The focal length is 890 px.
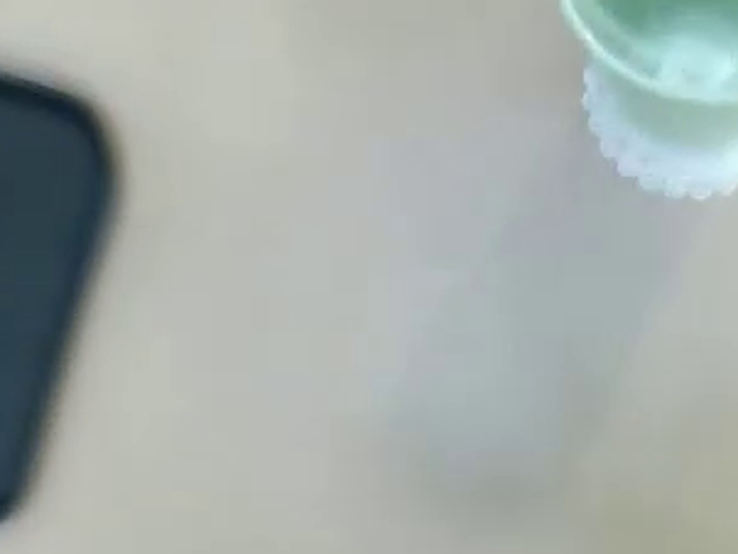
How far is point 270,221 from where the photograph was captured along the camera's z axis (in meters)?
0.43

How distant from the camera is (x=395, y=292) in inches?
16.21

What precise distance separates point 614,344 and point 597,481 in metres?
0.06

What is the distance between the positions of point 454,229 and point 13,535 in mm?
308

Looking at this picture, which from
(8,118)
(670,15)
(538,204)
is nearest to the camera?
(670,15)

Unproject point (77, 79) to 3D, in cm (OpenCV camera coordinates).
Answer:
(-16.2, -11.2, 47.1)

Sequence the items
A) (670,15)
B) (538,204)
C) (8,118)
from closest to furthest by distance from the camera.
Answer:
(670,15), (538,204), (8,118)

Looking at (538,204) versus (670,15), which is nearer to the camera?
(670,15)

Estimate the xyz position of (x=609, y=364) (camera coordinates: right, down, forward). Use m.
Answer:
(0.105, 0.037, 0.381)

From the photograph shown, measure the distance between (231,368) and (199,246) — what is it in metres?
0.06

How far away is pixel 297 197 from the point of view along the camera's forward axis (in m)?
0.43

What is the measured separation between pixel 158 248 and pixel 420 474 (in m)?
0.18

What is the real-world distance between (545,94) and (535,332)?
0.11 metres

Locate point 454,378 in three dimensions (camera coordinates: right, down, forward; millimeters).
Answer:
(39, 46, 402)

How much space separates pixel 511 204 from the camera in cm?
39.8

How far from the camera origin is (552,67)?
0.39 m

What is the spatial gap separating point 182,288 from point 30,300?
0.09 meters

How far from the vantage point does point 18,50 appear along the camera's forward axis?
1.590 ft

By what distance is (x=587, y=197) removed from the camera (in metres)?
0.39

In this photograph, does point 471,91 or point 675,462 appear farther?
point 471,91

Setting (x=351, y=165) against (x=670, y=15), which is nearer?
(x=670, y=15)

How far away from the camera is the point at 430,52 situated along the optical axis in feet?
1.35

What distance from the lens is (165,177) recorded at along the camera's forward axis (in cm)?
45.1
